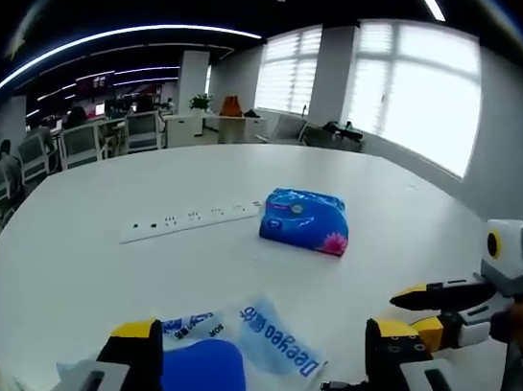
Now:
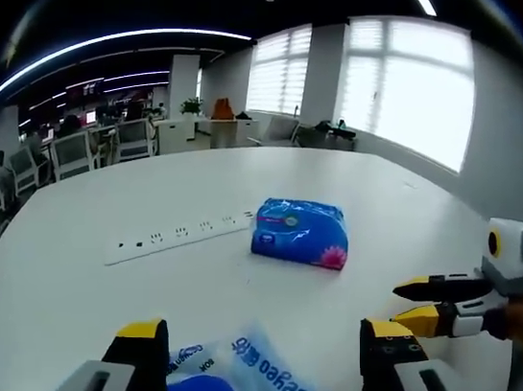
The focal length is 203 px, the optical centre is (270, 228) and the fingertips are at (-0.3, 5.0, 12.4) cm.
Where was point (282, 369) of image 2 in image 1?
[286, 334]
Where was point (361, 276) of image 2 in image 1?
[361, 264]
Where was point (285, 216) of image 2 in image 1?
[292, 204]
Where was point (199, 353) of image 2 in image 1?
[209, 319]
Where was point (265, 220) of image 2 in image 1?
[273, 207]
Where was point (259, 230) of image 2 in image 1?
[267, 216]
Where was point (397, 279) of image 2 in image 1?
[399, 277]
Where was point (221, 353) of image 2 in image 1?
[228, 320]
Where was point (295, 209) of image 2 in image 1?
[301, 198]
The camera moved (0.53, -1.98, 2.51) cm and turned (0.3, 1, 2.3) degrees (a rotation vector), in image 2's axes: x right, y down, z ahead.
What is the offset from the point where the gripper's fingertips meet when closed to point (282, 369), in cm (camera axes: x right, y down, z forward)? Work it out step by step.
In image 1: (286, 334)
Lens distortion: too large to triangulate
Depth ≈ 13.2 cm
Right of the camera ≈ 1.0 cm
Down from the camera ≈ 11.1 cm
Offset = (right, down, depth) - fingertips = (1.0, 11.1, 13.2) - (-0.3, 5.0, 12.4) = (1.3, 6.1, 0.8) cm
Between the fingers? no
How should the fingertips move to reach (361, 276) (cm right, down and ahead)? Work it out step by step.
In image 1: (361, 264)
Lens distortion: too large to triangulate
Depth ≈ 27.3 cm
Right of the camera ≈ 13.5 cm
Down from the camera ≈ 7.1 cm
Offset = (right, down, depth) - fingertips = (13.5, 7.1, 27.3) - (-0.3, 5.0, 12.4) = (13.8, 2.1, 14.9) cm
Between the fingers? no
